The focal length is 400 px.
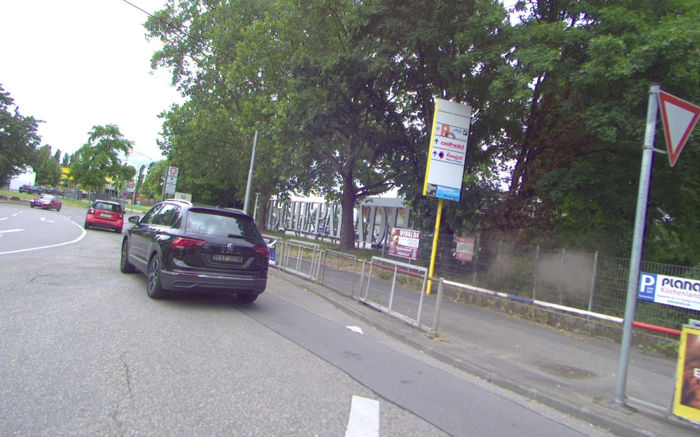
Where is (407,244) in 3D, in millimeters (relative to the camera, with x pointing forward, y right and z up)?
(12458, 1761, -792)

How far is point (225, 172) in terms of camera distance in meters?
32.8

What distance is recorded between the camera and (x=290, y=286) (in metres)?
10.5

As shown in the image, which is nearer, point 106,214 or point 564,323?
point 564,323

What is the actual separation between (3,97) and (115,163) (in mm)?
19015

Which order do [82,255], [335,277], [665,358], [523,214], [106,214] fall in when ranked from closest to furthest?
[665,358], [82,255], [523,214], [335,277], [106,214]

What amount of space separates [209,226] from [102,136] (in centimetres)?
6812

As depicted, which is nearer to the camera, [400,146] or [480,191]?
[480,191]

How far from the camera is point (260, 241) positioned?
21.6 ft

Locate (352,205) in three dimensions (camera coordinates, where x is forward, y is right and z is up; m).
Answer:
(19.57, 0.09, 0.61)

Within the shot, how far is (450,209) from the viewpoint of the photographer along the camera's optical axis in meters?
12.8

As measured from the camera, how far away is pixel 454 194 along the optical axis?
428 inches

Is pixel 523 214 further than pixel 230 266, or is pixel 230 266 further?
pixel 523 214

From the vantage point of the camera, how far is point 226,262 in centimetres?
615

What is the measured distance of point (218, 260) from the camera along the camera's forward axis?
6.06 metres

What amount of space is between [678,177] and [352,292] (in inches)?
291

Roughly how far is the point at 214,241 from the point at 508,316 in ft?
22.4

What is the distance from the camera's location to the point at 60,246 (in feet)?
36.4

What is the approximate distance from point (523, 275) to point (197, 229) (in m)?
7.45

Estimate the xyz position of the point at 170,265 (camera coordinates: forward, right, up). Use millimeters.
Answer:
(5851, -2647, -665)

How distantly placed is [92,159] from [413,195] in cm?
6630

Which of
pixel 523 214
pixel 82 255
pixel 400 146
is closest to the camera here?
pixel 82 255

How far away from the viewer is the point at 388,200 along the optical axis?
2900 inches
